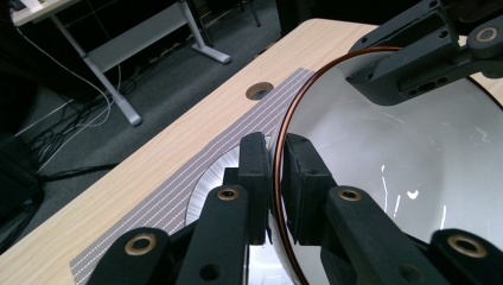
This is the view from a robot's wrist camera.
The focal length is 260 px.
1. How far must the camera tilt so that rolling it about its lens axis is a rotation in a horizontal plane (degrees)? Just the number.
49
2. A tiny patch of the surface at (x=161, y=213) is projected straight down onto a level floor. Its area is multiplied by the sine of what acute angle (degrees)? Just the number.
86
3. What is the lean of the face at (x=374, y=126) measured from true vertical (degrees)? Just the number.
30
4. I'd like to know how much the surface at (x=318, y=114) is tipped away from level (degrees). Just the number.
83
